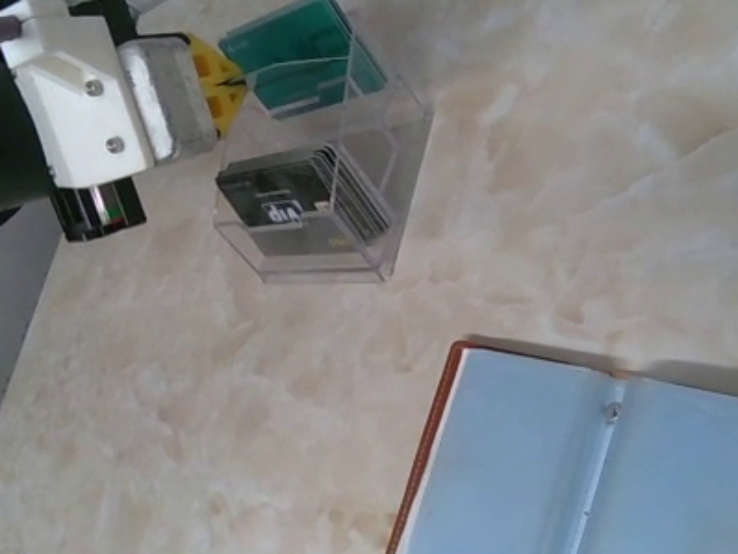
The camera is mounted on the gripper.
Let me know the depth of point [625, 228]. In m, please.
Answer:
Its depth is about 0.285 m.
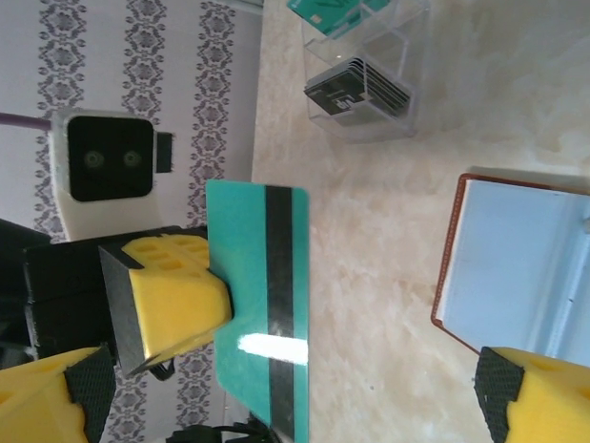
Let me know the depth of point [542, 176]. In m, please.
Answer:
Its depth is about 0.195 m.
